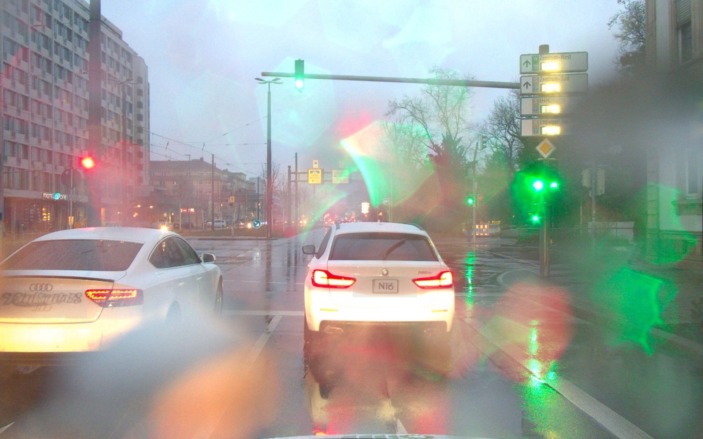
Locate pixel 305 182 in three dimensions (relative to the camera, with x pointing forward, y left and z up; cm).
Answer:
(6910, 602, 379)

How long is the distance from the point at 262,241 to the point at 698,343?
39116mm

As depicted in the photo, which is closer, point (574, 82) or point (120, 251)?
point (120, 251)

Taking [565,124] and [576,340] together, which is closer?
[576,340]

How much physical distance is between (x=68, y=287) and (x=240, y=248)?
39.9 metres

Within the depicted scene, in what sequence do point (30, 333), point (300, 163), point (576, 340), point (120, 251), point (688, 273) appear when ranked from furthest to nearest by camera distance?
1. point (300, 163)
2. point (688, 273)
3. point (576, 340)
4. point (120, 251)
5. point (30, 333)

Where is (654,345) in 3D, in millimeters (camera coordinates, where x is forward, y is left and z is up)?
(7581, -3817, -1584)

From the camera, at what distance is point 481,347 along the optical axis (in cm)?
630

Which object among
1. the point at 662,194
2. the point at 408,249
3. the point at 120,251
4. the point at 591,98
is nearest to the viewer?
the point at 120,251

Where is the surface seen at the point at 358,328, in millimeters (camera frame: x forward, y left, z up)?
(6336, -14, -1151)

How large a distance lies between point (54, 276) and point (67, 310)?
0.31 m

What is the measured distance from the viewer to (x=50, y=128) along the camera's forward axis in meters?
77.1

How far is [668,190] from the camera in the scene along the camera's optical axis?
58.2 ft

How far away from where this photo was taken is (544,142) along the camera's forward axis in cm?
1644

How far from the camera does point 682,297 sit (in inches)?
420

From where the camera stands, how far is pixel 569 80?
16.2 metres

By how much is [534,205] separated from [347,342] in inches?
2816

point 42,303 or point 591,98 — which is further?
point 591,98

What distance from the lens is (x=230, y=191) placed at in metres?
48.5

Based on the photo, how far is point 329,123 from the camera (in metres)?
68.8

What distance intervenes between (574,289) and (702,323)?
17.3 feet

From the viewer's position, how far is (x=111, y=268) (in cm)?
521

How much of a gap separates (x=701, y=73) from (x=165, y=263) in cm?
1557
